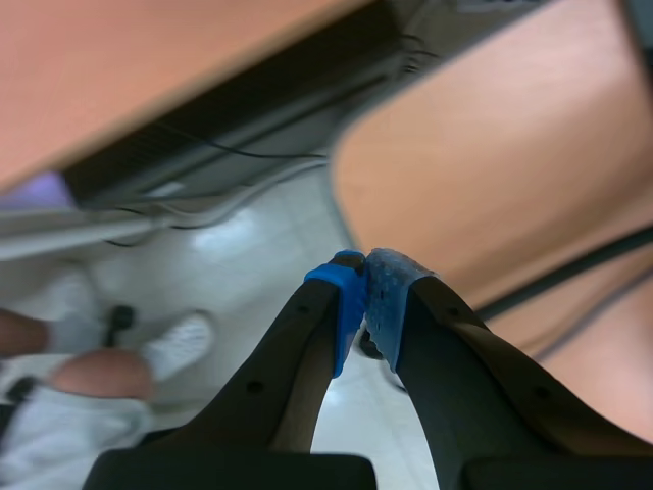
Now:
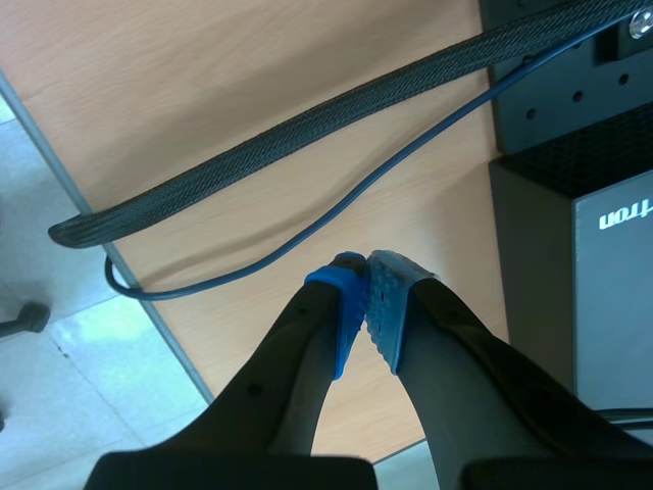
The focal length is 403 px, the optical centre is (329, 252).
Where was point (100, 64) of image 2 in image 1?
[408, 241]
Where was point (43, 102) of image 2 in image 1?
hidden
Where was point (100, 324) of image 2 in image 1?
hidden
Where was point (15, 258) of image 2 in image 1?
[213, 364]
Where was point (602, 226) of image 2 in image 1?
out of view
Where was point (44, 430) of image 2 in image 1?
out of view
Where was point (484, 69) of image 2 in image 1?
out of view
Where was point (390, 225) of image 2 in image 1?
[609, 344]
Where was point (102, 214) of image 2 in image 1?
hidden
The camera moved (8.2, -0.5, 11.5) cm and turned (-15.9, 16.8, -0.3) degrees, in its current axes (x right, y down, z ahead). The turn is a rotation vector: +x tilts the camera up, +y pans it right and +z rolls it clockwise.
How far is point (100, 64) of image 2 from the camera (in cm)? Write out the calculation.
In image 1: (408, 241)
Lens distortion: small
Corrected for the turn = (408, 241) rotated by (15.9, -16.8, 0.3) degrees = (289, 126)
Shift in x = 289 - 100 = 189 px
Pixels from centre = 289 - 329 = -40 px
Depth = (focal length * move right - pixels from centre * move ahead) / shift = (403 * 8.2 - (-40) * 11.5) / 189 = (3304.6 - (-460)) / 189 = 3764.6 / 189 = 19.9 cm
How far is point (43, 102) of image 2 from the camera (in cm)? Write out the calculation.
In image 1: hidden, so can't triangulate
Depth by eye: about 19.6 cm
